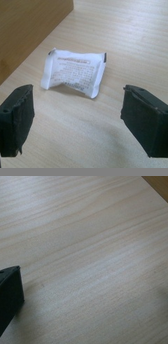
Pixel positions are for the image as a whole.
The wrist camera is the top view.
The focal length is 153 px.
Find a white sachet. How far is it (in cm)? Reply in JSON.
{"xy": [75, 73], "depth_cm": 15.1}
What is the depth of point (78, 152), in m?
0.124
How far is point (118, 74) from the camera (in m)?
0.159
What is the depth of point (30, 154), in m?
0.128
